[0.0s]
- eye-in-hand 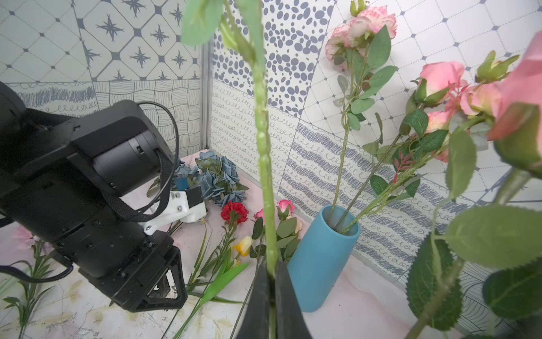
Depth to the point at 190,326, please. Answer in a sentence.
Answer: Along the camera's viewing axis, the point at 190,326 is 34 centimeters out.
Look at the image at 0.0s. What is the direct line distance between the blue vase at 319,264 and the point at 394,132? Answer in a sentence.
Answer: Going straight from the blue vase at 319,264 to the point at 394,132 covers 31 centimeters.
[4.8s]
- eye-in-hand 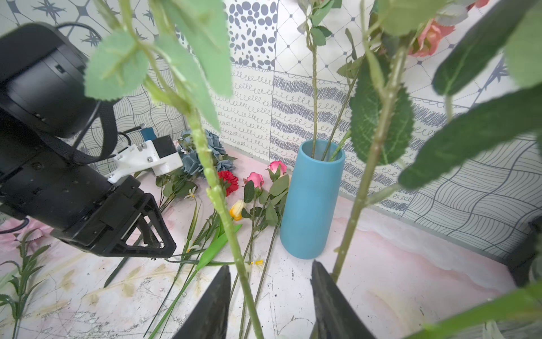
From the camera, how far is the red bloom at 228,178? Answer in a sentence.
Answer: The distance from the camera to the red bloom at 228,178 comes out to 49 centimeters.
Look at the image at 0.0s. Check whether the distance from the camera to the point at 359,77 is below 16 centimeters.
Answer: no
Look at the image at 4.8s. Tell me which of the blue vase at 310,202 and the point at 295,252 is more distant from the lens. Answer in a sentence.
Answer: In terms of distance to the camera, between the blue vase at 310,202 and the point at 295,252 the larger belongs to the point at 295,252.
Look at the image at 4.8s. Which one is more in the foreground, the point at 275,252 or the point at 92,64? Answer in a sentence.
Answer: Out of the point at 275,252 and the point at 92,64, closest to the camera is the point at 92,64.
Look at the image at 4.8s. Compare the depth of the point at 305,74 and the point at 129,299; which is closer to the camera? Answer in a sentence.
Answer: Looking at the point at 305,74 and the point at 129,299, the camera sits closer to the point at 129,299.
